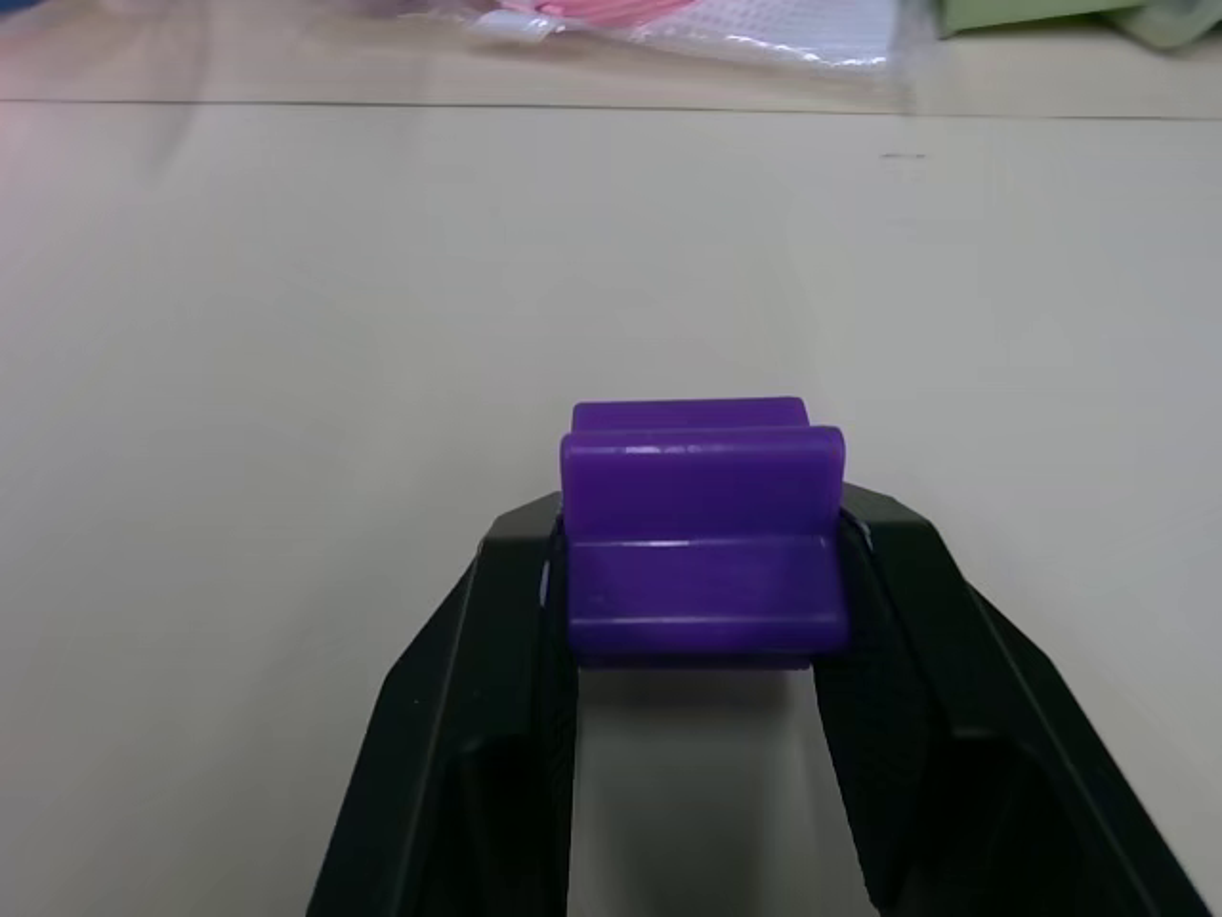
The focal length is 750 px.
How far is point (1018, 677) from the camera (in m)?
0.061
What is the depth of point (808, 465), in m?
0.078
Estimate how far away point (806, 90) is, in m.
0.225
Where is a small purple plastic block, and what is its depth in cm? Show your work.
Position in the image: (701, 505)
Edge pixels: (567, 536), (834, 530)
Apparent span = sqrt((834 - 567)**2 + (536 - 530)**2) = 267 px
True span ~ 2.9 cm
Distance from the camera = focal length * true span / apparent span = 750 * 2.9 / 267 = 8.1 cm
